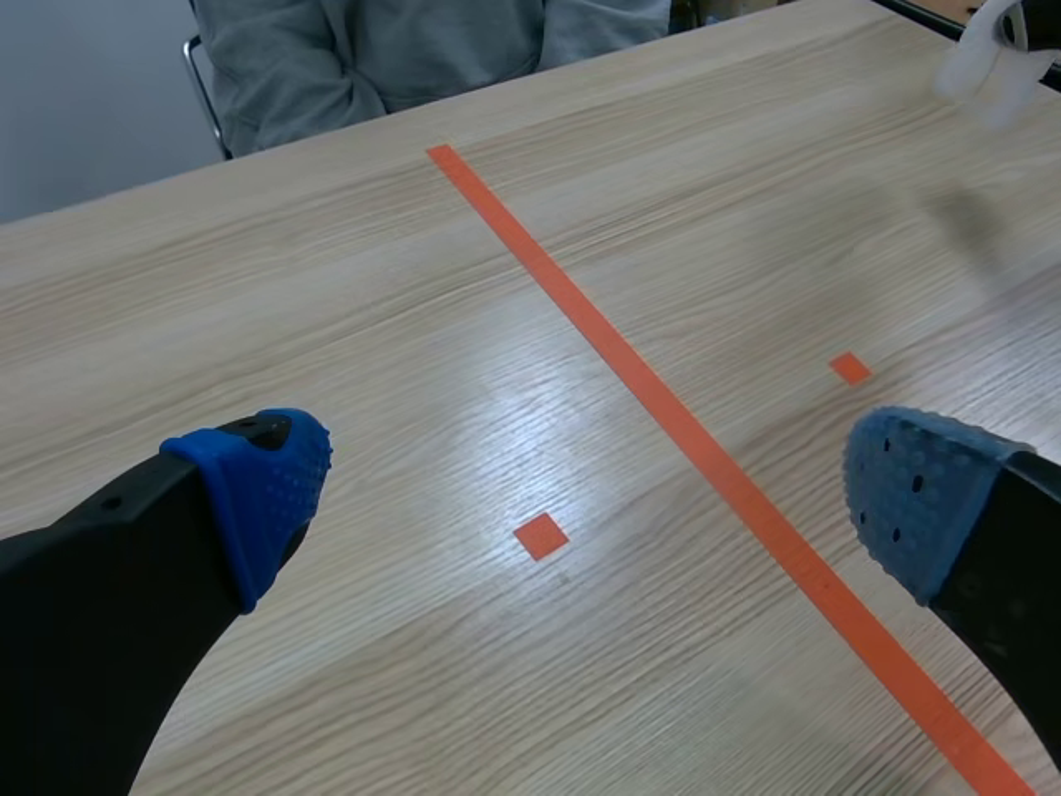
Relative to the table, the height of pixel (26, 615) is 24.0 cm.
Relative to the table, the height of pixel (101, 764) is 22.2 cm.
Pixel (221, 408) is 0.0 cm above the table.
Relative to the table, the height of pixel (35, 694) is 23.4 cm.
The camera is 30.1 cm above the table.
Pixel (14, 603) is 24.2 cm above the table.
